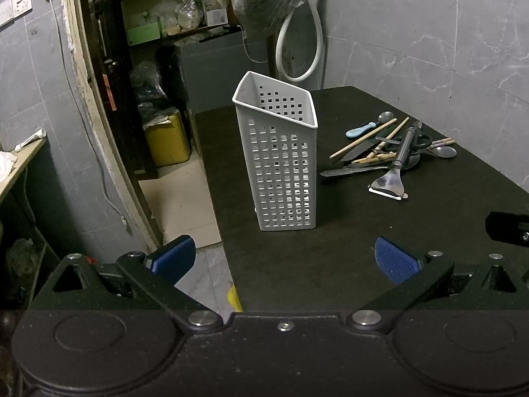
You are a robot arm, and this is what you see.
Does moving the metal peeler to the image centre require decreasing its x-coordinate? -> yes
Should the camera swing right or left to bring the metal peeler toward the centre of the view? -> right
